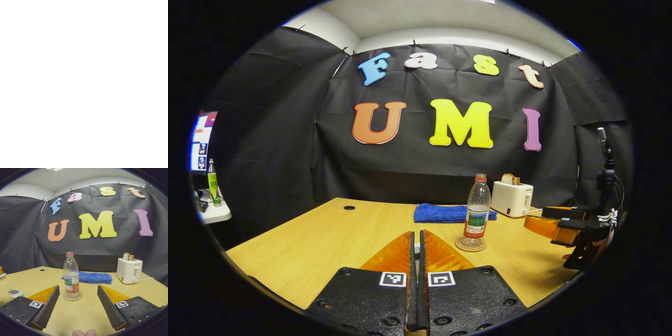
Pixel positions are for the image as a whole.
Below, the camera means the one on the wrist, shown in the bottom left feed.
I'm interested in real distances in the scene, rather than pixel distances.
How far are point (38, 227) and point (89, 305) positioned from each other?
1421 mm

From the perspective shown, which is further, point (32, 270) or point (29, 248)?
point (29, 248)

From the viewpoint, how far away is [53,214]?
98.1 cm

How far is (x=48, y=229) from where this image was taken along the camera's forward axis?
0.957 m

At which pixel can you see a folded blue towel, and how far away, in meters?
(92,277), 0.497 meters

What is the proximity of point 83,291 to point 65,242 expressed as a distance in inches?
23.84

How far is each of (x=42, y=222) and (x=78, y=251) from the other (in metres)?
0.988

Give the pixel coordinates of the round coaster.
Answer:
(72,296)

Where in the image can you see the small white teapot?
(15, 293)

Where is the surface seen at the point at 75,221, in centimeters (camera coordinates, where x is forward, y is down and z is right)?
(76.9, -39.3, -8.5)

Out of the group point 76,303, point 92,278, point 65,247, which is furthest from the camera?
point 65,247

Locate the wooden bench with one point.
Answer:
(78, 317)

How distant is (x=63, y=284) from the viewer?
40.3 centimetres

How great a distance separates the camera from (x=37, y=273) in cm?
56.2

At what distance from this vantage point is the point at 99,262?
0.648 meters

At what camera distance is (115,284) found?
393mm

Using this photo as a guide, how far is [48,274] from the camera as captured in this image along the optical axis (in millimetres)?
575

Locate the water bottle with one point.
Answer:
[71, 275]

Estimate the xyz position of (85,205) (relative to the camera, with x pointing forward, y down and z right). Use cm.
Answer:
(73.7, -64.5, 2.6)

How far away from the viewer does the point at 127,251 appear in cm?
53.7

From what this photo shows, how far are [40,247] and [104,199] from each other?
3.753ft

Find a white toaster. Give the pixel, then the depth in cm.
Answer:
(129, 270), 35.2 cm

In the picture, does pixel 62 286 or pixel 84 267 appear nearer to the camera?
pixel 62 286
